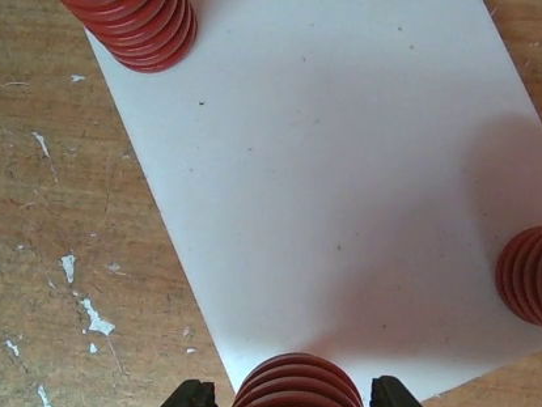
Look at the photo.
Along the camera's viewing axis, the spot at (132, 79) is 16.4 centimeters out.
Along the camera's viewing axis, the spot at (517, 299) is 13.7 centimeters out.
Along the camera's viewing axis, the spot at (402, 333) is 15.1 centimeters out.
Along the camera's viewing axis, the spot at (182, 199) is 15.9 centimeters out.
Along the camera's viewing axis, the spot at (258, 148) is 16.0 centimeters out.
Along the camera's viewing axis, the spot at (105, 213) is 17.6 centimeters out.
